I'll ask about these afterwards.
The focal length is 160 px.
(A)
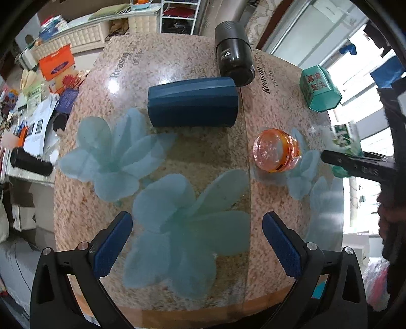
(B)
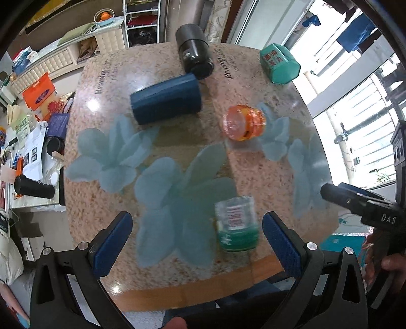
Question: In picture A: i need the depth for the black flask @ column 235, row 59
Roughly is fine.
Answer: 8 in.

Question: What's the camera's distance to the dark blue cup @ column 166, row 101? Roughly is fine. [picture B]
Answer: 9 in.

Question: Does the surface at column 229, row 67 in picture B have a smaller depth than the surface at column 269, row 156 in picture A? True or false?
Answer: False.

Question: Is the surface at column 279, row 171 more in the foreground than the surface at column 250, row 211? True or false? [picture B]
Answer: False.

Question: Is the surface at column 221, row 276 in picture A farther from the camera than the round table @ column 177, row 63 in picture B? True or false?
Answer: False.

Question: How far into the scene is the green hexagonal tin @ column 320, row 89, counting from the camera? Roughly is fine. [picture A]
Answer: 10 in.

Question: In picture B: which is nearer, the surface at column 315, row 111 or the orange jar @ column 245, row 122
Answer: The orange jar @ column 245, row 122.

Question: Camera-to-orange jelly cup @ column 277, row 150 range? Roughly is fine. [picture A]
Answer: 8 in.

